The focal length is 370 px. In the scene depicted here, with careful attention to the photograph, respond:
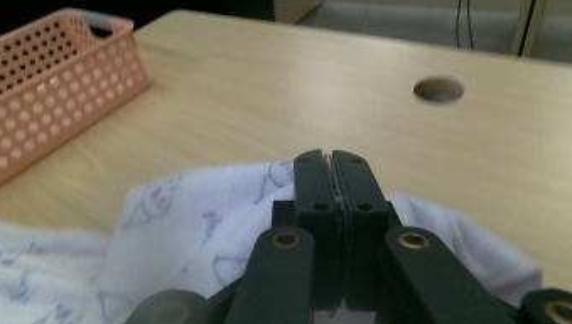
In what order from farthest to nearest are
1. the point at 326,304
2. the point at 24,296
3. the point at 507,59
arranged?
the point at 507,59 > the point at 24,296 > the point at 326,304

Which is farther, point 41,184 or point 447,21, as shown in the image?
point 447,21

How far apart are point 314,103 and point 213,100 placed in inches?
5.00

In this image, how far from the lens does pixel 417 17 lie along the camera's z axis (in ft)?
5.104

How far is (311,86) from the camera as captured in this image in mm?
423

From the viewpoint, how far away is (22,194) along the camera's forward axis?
0.385 m

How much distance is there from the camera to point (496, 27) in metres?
1.340

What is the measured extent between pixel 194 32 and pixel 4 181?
0.350 meters

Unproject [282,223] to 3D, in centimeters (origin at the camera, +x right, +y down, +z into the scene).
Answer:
(-0.1, 1.5, 8.8)

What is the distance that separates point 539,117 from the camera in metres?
0.317

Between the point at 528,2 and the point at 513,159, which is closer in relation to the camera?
the point at 513,159

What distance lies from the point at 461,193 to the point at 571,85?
0.179 meters

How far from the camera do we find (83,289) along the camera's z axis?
9.99 inches

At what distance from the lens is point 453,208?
0.268 metres

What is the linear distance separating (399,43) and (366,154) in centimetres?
20.6

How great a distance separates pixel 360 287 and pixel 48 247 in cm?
30.5

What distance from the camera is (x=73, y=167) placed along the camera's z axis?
40.1cm

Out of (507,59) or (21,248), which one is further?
(507,59)

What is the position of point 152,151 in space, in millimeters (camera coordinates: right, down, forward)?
(-142, -12, 394)

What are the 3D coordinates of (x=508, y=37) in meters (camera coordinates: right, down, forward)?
(0.839, -0.467, 1.347)

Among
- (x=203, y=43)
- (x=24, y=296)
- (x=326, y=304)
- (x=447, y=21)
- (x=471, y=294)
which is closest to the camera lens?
(x=471, y=294)

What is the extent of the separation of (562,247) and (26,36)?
2.287 feet

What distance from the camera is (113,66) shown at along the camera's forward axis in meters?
0.455
